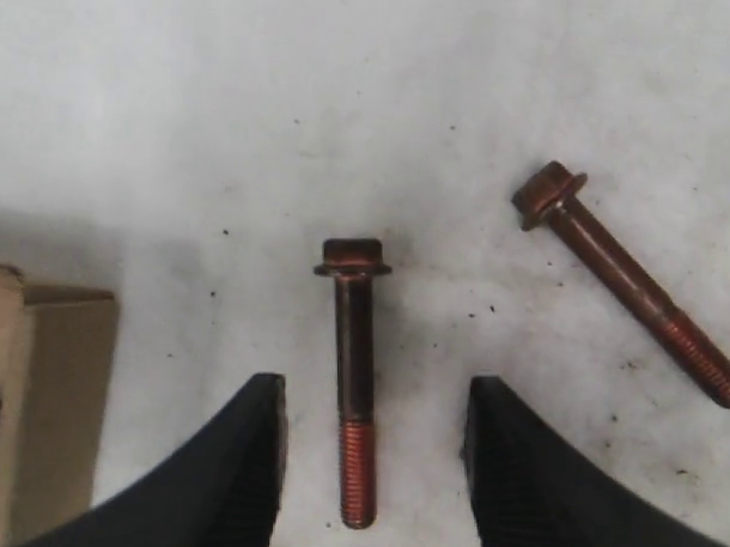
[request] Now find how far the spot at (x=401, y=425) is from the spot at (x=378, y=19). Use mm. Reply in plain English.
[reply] Roughly 111 mm.
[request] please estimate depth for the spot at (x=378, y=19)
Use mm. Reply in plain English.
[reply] Roughly 160 mm.
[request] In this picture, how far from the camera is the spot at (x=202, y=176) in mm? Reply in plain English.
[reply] Its depth is about 165 mm.
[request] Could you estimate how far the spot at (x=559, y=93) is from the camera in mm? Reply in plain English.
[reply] Looks like 156 mm.
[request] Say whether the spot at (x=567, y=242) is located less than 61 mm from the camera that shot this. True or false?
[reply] False
